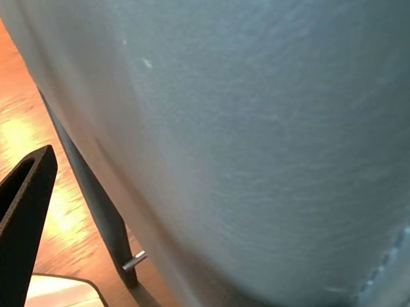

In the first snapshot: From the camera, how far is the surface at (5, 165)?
Roughly 39.6 inches.

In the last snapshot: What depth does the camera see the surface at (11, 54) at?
Roughly 54.9 inches.

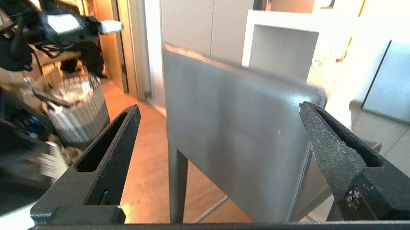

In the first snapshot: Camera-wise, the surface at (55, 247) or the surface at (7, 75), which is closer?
The surface at (55, 247).

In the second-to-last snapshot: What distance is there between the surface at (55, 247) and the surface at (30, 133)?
Roughly 17.1 inches.

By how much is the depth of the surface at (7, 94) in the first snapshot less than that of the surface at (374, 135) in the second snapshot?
16.9 inches.

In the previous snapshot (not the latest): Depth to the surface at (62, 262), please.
Roughly 31.0 inches.

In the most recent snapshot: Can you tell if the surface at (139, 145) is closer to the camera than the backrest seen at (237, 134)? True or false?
False.

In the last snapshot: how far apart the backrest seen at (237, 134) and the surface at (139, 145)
Roughly 48.6 inches.

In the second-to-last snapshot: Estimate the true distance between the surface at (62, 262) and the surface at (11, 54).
Roughly 39.3 inches.

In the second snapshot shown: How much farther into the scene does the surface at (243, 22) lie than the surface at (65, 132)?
Roughly 36.1 inches.

